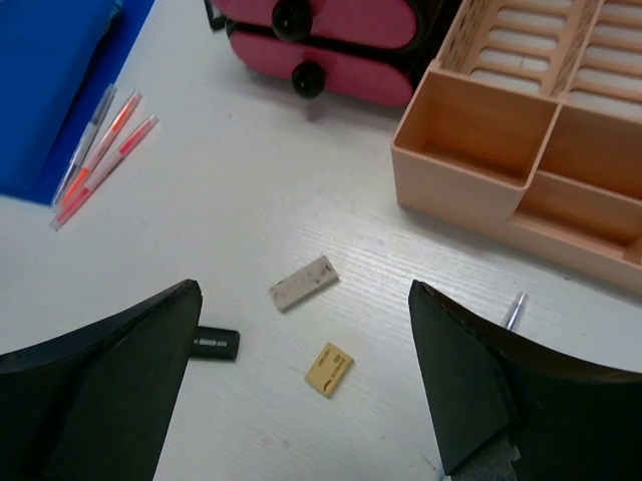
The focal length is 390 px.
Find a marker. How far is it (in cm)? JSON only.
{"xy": [132, 140], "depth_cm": 40.4}
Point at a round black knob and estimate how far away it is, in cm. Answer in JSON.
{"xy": [291, 22], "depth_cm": 27.8}
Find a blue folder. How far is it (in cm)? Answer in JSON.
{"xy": [56, 65], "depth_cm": 44.6}
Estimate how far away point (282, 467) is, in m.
0.282
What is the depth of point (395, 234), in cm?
31.6
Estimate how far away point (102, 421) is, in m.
0.084
